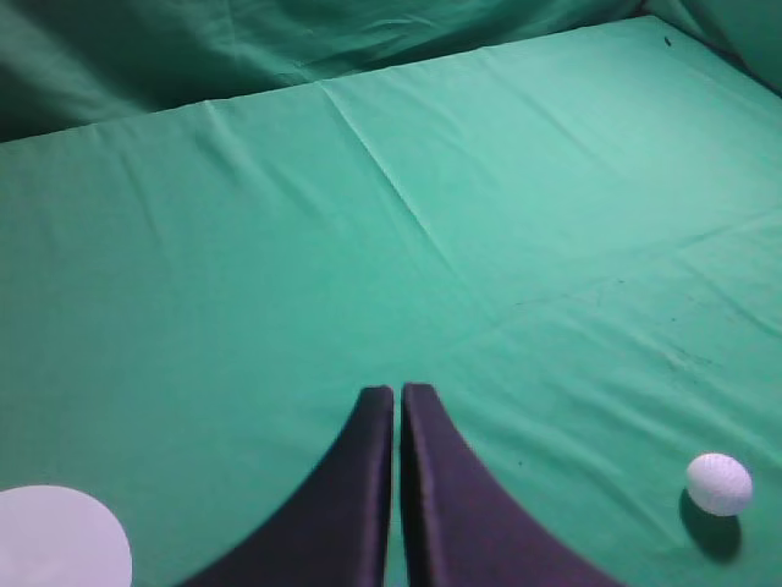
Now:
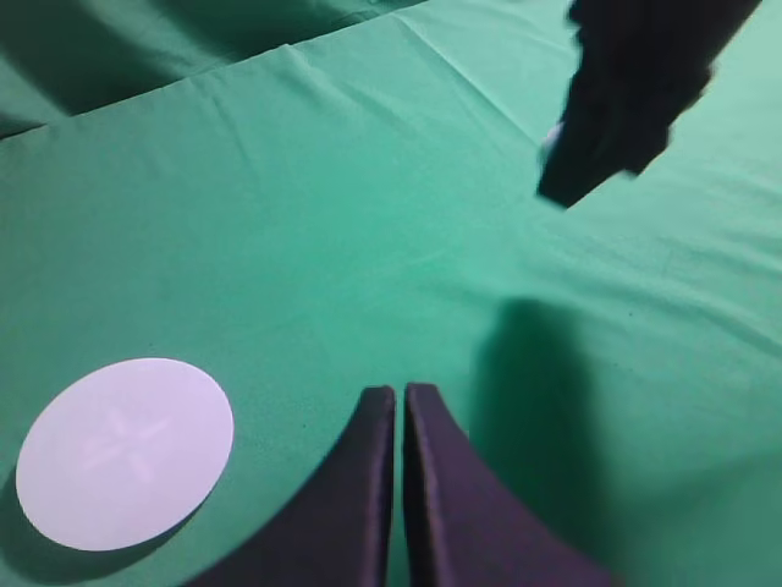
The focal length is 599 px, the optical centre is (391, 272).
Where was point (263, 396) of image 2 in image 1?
[163, 537]
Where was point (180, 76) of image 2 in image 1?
[87, 120]
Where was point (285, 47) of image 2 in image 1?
[205, 103]
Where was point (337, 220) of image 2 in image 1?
[251, 328]
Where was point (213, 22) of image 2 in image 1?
[127, 66]
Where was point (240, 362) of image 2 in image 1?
[139, 494]
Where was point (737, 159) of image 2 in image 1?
[617, 306]
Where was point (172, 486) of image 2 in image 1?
out of view
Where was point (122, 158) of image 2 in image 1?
[12, 218]
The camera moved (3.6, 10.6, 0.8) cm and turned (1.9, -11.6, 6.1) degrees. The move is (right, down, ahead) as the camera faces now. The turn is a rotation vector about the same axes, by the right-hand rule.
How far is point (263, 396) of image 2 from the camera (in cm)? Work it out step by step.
In image 1: (163, 537)
Lens distortion: small
With the camera's turn undone = (163, 537) rotated by (-1.9, 11.6, -6.1) degrees = (320, 563)
Parallax in y = 563 - 396 = 167 px
Pixels from centre = 563 - 272 = 291 px
Depth = (focal length * move down - pixels from centre * move ahead) / parallax = (599 * 10.6 - 291 * 0.8) / 167 = (6349.4 - 232.8) / 167 = 6116.6 / 167 = 36.6 cm
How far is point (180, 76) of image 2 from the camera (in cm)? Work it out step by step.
In image 1: (87, 120)
Lens distortion: small
With the camera's turn undone = (87, 120) rotated by (-1.9, 11.6, -6.1) degrees = (217, 176)
Parallax in y = 176 - 76 = 100 px
Pixels from centre = 176 - 272 = -96 px
Depth = (focal length * move down - pixels from centre * move ahead) / parallax = (599 * 10.6 - (-96) * 0.8) / 100 = (6349.4 - (-76.8)) / 100 = 6426.2 / 100 = 64.3 cm
